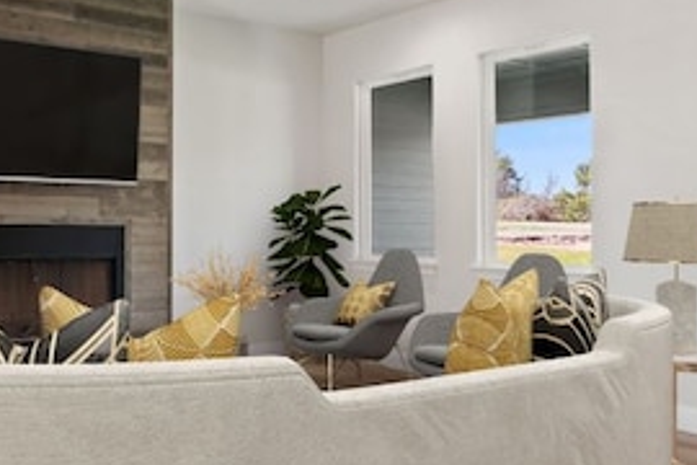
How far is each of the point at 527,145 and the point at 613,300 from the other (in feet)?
8.55

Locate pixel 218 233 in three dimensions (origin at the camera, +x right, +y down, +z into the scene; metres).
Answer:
(-1.02, 0.01, 6.44)

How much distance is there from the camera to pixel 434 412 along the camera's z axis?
1.88 m

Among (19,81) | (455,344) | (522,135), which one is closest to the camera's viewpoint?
(455,344)

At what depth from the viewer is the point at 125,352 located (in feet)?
6.26

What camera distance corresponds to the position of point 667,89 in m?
4.71

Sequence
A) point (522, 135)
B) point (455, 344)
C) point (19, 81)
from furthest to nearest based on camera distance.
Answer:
point (522, 135)
point (19, 81)
point (455, 344)

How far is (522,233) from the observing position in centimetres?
569

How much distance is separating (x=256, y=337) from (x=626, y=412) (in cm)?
451

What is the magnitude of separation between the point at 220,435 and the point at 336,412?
26 cm

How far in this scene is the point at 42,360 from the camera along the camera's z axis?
1.81 meters

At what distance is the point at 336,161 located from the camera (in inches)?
274

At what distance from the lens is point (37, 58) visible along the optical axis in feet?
16.1

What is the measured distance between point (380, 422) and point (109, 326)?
64 cm

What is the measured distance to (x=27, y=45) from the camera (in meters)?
4.86

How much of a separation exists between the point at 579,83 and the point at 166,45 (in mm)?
2679

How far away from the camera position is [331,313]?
549 cm

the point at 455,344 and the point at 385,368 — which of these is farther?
the point at 385,368

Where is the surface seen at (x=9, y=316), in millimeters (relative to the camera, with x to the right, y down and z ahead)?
(-2077, 512, 4967)

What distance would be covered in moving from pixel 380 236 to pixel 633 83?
2482 mm

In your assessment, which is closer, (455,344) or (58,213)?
(455,344)

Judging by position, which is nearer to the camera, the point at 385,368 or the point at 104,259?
the point at 104,259

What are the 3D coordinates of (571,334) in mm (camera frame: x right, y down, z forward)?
(659, 305, 2587)
